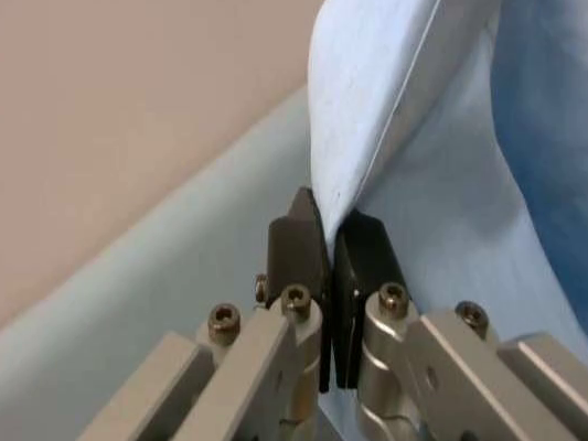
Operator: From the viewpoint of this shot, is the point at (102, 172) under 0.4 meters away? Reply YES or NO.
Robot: NO
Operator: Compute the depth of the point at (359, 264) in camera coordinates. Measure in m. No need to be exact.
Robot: Its depth is about 0.11 meters.
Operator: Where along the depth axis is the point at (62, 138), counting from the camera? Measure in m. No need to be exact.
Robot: The camera is 0.55 meters from the point at (62, 138).
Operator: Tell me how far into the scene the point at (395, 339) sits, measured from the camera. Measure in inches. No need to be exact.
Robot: I'd estimate 4 inches.
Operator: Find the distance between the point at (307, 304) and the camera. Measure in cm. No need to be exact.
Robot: It's 9 centimeters away.
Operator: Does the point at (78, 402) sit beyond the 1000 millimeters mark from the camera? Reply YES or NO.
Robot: NO
